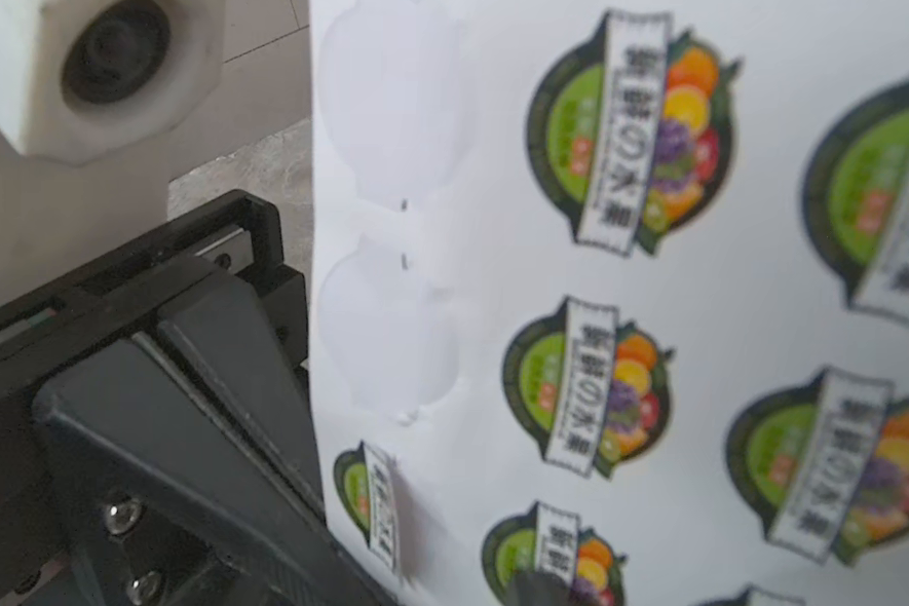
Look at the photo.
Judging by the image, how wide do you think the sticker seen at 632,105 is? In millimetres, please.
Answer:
18
